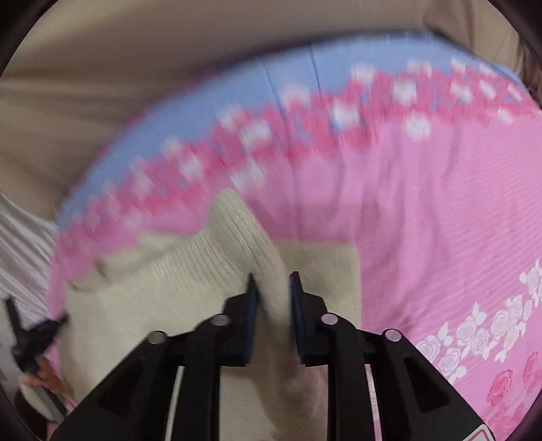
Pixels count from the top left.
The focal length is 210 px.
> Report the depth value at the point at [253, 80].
Approx. 266 millimeters.
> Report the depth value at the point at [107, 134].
Approx. 448 millimeters.
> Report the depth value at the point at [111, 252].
Approx. 250 millimeters.
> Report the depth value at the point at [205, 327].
Approx. 76 millimeters.
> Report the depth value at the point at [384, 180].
Approx. 154 millimeters.
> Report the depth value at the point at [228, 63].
Approx. 344 millimeters.
